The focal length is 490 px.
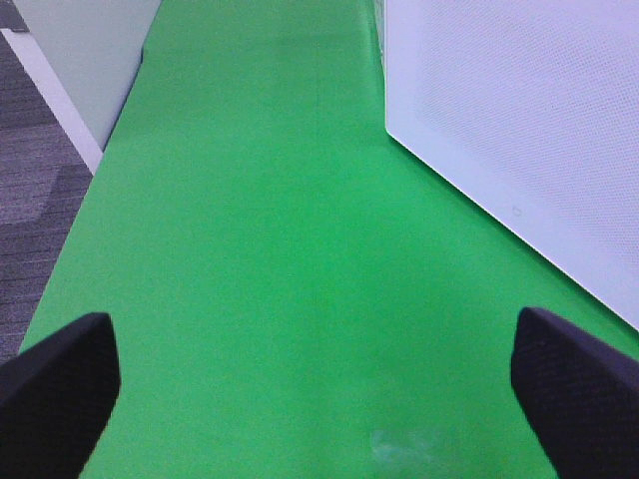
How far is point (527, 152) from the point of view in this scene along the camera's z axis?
38.0cm

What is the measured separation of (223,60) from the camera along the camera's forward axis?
2.350 feet

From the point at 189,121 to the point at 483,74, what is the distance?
38.4 centimetres

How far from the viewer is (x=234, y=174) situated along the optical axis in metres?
0.555

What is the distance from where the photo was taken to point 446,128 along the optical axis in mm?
452

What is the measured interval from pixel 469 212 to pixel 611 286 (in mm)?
141

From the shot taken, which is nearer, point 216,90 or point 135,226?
point 135,226

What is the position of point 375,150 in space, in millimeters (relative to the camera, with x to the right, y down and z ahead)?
(65, -76, 554)

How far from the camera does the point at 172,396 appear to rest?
393mm

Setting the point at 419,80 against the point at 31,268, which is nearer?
the point at 419,80

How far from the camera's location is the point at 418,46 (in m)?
0.426

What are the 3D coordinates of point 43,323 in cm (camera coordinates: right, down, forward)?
(-24.8, 9.6, 45.0)

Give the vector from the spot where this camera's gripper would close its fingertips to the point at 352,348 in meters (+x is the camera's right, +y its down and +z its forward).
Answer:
(0.029, 0.075, 0.281)

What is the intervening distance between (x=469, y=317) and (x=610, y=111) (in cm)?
18.9

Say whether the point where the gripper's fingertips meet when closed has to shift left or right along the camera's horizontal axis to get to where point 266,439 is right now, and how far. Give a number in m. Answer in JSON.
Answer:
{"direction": "left", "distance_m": 0.038}

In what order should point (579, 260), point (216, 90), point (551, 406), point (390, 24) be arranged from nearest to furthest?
point (551, 406), point (579, 260), point (390, 24), point (216, 90)

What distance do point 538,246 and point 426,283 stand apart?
9.9cm

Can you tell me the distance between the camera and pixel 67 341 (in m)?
0.099

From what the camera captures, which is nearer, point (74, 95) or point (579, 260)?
point (579, 260)

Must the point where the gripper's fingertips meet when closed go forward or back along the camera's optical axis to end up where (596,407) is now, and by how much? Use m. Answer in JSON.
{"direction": "back", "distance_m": 0.030}

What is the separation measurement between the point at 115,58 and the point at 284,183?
324 millimetres

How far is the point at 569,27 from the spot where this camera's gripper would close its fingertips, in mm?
275

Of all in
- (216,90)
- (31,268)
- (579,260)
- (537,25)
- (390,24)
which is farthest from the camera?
(31,268)

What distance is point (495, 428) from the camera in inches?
13.80

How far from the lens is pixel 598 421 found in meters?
0.090

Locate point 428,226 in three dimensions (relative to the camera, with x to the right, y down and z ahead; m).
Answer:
(0.107, 0.008, 0.475)

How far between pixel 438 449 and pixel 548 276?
17.8 centimetres
